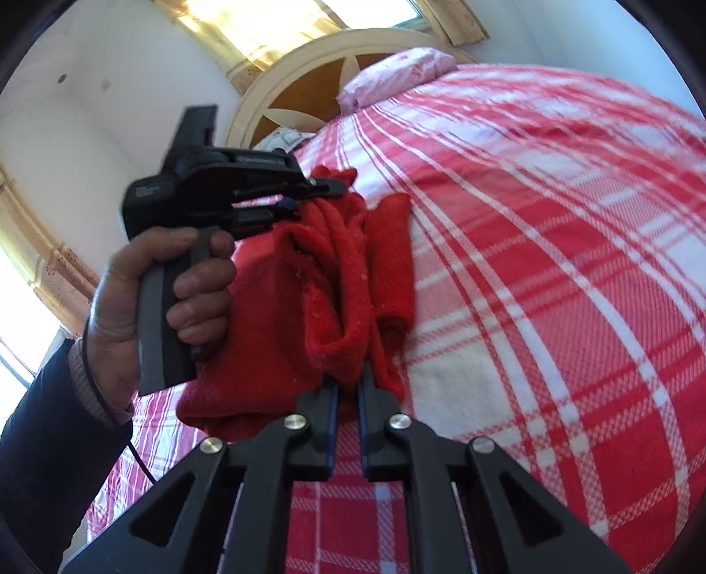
- What depth does the camera see the round headboard @ (309, 84) at (centimeters)?
= 122
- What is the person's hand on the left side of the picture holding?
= A black and grey handheld gripper
- How far is the point at (189, 131) from me, looking through this camera (centimeters)?
= 14
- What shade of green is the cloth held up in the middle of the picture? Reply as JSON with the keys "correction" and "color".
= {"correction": "The cloth is not green.", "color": "red"}
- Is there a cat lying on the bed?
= No, there is no cat on the bed.
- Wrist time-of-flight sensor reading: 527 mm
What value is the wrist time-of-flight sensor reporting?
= The wrist time-of-flight sensor is reporting 527 mm.
